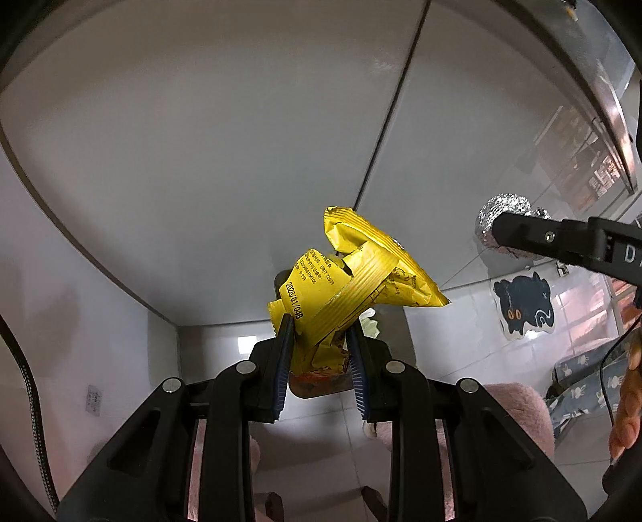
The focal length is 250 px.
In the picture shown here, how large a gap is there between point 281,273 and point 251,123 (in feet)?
0.82

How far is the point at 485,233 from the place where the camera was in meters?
0.12

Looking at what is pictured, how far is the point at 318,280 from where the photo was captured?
0.368 ft

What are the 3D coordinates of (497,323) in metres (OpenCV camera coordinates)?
(0.701, 0.253, 0.781)

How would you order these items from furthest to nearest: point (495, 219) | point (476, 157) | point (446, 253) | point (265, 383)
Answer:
point (446, 253)
point (476, 157)
point (495, 219)
point (265, 383)

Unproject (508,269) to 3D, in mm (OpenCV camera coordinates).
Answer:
(759, 39, 791)

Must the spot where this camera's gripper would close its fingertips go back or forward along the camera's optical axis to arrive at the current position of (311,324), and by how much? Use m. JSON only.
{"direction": "back", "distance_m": 0.025}

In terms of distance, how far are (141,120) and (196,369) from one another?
0.64m

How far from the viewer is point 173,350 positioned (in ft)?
1.67

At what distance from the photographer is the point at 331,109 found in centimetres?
16.2

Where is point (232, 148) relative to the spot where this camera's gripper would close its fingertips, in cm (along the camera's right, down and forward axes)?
(-7.1, -12.4, 4.6)

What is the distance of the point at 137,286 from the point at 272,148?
13.48 inches

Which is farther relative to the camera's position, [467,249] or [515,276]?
[515,276]

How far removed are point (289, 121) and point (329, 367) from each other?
0.17 m

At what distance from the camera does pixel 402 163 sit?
0.22m

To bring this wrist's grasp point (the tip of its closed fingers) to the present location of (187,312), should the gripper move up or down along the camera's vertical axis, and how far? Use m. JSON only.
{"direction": "down", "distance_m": 0.081}

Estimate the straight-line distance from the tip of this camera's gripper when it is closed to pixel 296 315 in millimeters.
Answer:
24

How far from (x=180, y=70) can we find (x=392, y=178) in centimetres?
21.9

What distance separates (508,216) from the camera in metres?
0.10

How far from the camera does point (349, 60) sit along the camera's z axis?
0.413 ft

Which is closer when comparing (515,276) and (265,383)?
(265,383)

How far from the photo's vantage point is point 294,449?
52.7cm

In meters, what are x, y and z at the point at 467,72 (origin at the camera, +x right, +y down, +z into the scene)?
(0.118, -0.152, 0.130)

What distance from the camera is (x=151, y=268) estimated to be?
303 millimetres

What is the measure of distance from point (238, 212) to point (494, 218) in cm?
23.1

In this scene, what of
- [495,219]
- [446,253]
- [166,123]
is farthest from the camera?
[446,253]

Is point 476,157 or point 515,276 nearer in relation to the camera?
point 476,157
